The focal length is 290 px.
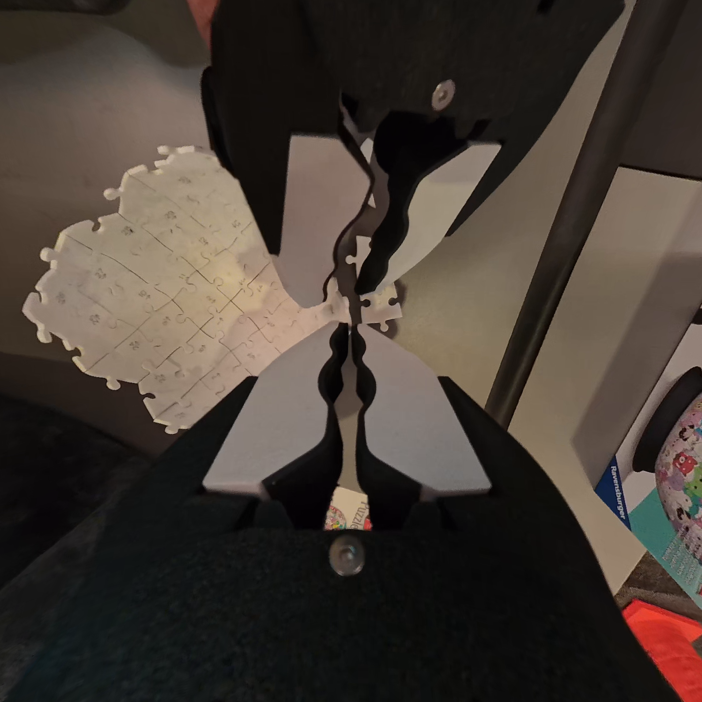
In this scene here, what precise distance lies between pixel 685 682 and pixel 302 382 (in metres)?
1.869

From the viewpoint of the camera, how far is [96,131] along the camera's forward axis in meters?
0.185

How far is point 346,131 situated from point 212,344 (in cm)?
15.9

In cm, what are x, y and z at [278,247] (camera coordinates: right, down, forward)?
(-2.4, -3.5, 10.0)

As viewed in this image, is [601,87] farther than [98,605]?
Yes

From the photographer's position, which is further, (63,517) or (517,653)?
(63,517)

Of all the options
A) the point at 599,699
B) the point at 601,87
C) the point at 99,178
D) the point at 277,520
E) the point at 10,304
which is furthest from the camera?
the point at 10,304

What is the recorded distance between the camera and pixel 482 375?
22.1 centimetres

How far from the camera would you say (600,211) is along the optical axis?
0.594ft

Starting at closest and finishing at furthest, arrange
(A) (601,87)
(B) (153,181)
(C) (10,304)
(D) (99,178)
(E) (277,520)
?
1. (E) (277,520)
2. (B) (153,181)
3. (A) (601,87)
4. (D) (99,178)
5. (C) (10,304)

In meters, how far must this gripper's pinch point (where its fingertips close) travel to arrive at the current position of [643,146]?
0.201

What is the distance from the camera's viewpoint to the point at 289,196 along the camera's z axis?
3.32 inches

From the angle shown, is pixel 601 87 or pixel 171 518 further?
pixel 601 87

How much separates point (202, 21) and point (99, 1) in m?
0.181

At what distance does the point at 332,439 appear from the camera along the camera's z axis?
0.245 ft

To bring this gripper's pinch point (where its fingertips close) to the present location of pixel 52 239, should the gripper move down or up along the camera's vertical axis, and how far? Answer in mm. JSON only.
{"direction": "up", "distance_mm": 69}

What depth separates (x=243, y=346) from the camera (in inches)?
8.05

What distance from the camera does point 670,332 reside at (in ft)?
0.660

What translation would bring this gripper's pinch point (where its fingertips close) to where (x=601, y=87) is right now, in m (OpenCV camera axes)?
(0.138, -0.134, 0.019)

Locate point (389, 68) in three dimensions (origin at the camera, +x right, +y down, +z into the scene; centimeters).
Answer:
(0.8, -5.8, 6.0)

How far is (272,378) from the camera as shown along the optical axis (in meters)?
0.093

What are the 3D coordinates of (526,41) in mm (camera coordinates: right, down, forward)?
(39, -68, 65)

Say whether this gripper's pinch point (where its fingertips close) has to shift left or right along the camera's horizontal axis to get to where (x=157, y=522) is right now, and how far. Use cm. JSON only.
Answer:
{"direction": "left", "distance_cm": 3.7}

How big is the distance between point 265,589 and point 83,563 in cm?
23.8

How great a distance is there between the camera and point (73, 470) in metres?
0.223

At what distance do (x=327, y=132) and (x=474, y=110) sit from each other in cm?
3.8

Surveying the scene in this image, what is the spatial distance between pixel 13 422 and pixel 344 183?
1.019ft
